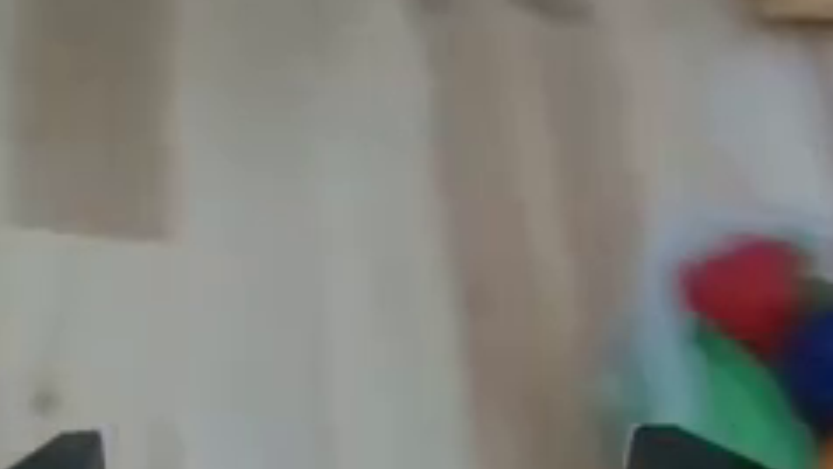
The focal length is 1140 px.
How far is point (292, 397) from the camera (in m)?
0.317
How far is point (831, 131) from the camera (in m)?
0.449
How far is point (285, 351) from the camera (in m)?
0.322
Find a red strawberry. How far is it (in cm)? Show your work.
Position in the image: (736, 285)
Edges: (707, 256), (799, 315)
Span in pixels = sqrt((799 - 707)^2 + (315 - 256)^2) = 109 px
Actual span ≈ 2.9 cm
Distance = focal length * actual span / span in pixels = 1140 * 2.9 / 109 = 30.3 cm
